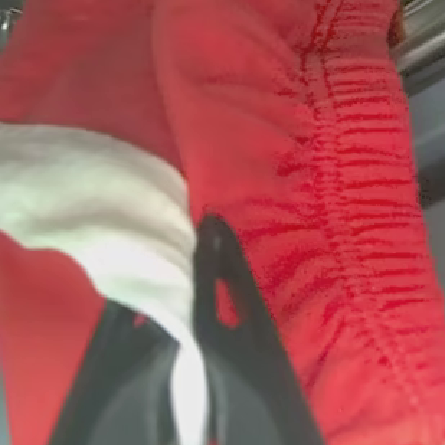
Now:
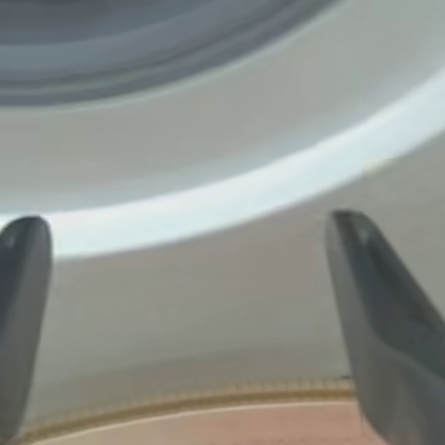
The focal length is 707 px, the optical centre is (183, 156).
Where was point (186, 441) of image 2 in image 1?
out of view
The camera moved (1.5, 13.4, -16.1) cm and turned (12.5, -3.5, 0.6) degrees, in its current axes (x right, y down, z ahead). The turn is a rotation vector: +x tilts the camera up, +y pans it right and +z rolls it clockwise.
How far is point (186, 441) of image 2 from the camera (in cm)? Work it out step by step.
In image 1: out of view, so can't triangulate
Estimated depth ≈ 34.9 cm
